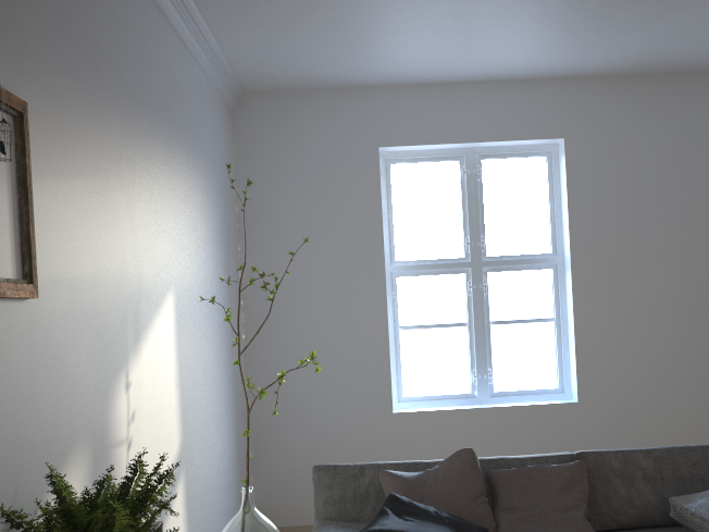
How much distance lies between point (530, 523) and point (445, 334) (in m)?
2.84

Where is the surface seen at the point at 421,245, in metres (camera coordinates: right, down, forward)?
(0.45, -0.14, 6.46)

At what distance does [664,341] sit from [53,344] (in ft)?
15.1

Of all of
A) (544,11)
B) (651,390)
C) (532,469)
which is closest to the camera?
(532,469)

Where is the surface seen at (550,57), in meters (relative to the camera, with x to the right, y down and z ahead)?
(1.15, -1.22, 5.68)

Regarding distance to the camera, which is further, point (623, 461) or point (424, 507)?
point (623, 461)

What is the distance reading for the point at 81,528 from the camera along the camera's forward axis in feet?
6.86

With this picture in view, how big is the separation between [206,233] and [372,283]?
59.9 inches

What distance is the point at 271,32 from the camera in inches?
194

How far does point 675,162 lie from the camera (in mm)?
6214

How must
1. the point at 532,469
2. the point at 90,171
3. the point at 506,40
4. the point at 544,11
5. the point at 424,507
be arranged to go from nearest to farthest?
the point at 90,171, the point at 424,507, the point at 532,469, the point at 544,11, the point at 506,40

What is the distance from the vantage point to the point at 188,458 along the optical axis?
13.6 feet

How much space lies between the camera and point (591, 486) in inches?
152

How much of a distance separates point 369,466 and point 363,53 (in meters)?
2.50

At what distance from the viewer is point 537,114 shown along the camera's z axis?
6236 mm

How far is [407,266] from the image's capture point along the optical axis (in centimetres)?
641

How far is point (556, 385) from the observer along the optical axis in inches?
252

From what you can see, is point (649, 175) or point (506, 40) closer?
point (506, 40)

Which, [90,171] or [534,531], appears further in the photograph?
[534,531]

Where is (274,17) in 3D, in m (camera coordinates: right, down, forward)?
(-0.38, -1.18, 4.71)

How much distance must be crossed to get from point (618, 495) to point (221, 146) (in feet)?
10.2

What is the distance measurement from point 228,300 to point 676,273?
288 centimetres

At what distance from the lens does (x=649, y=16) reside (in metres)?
4.94
